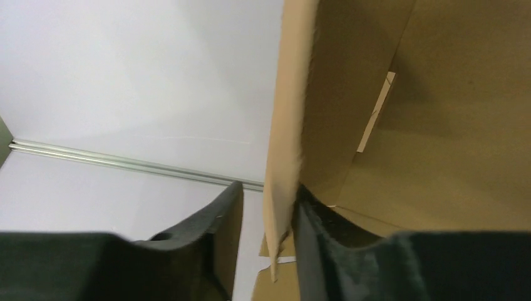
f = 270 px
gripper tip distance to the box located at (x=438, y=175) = 15.8 cm.
